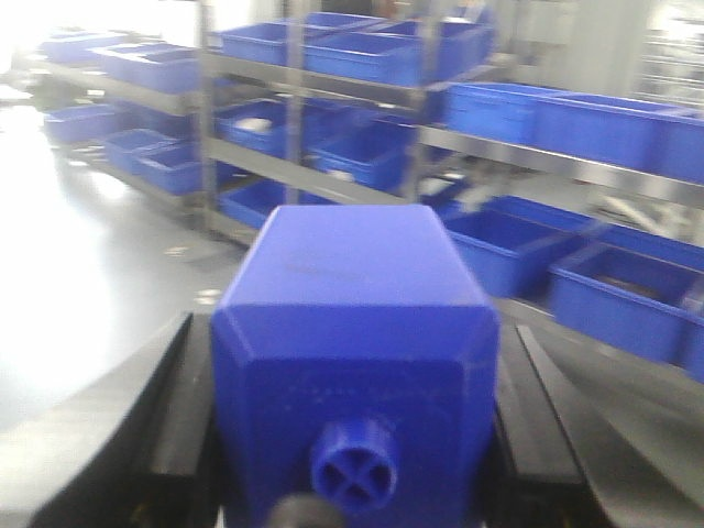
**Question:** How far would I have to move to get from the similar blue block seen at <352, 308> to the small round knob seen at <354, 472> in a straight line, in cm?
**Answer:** Around 2.3 centimetres, point to point.

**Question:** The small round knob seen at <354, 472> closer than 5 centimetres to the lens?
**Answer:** no

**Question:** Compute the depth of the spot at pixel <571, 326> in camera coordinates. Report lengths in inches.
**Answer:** It's roughly 63.6 inches from the lens.

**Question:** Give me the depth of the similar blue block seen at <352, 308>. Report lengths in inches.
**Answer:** Roughly 3.2 inches from the viewpoint.

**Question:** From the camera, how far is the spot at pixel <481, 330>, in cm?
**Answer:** The camera is 7.8 centimetres from the spot at pixel <481, 330>.

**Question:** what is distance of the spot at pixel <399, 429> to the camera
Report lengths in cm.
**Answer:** The camera is 7.9 centimetres from the spot at pixel <399, 429>.

